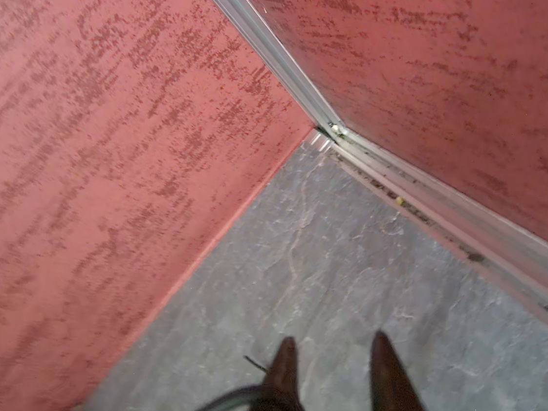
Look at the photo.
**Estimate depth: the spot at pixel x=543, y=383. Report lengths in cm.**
23.2 cm

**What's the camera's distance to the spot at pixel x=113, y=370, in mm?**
613 mm

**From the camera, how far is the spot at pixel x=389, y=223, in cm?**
37.9 cm

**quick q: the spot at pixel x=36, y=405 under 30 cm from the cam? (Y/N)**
N

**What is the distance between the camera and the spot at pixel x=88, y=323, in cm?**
59.4 cm

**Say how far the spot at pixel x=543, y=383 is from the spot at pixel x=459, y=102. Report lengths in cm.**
20.8 cm

